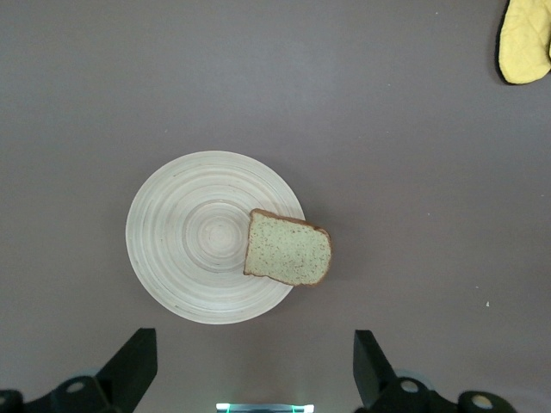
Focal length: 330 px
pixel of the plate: 185,245
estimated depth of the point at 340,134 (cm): 55.9
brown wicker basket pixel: Not in frame
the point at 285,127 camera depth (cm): 55.4
